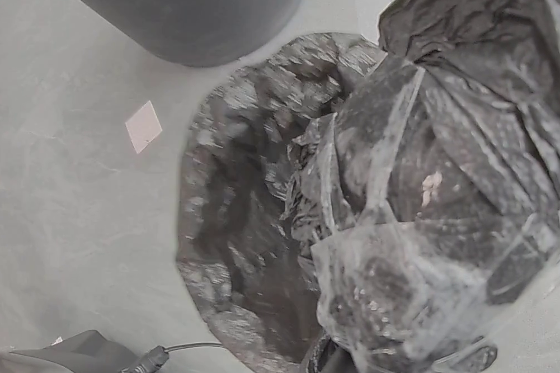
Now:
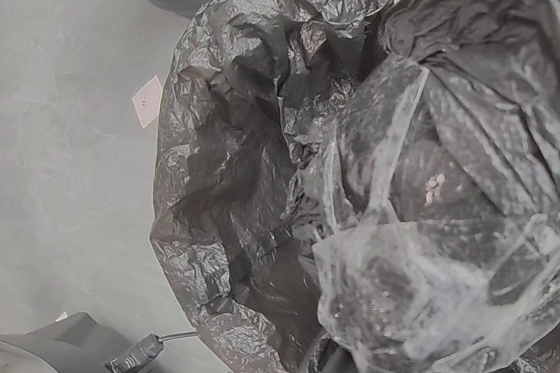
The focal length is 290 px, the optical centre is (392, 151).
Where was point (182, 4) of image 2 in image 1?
[180, 57]
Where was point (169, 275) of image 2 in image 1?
[190, 285]
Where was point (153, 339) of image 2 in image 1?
[160, 350]
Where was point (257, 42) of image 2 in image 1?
[244, 128]
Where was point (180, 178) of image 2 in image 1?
[196, 221]
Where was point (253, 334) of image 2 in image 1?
[246, 325]
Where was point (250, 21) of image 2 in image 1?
[238, 115]
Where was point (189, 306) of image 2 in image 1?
[203, 306]
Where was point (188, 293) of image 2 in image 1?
[203, 297]
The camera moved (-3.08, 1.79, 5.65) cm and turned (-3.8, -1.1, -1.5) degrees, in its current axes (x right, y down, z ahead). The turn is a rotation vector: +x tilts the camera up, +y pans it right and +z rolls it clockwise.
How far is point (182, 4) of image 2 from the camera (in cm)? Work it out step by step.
Same point in image 1: (180, 57)
Lens distortion: too large to triangulate
Depth: about 29.7 cm
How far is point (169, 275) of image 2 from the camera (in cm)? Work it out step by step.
Same point in image 1: (190, 285)
Lens distortion: too large to triangulate
Depth: about 9.0 cm
